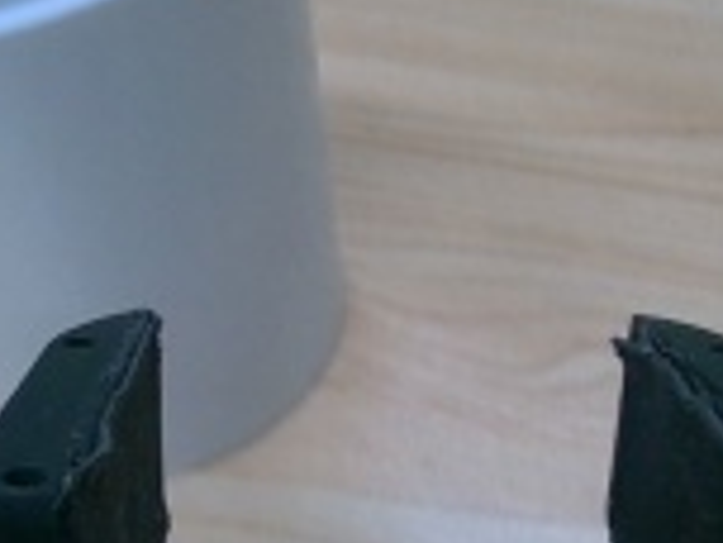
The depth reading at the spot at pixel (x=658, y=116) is 9.5 inches.
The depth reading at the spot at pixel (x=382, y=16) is 11.1 inches.
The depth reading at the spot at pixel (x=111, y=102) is 5.4 inches.
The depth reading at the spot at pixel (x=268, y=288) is 6.8 inches.
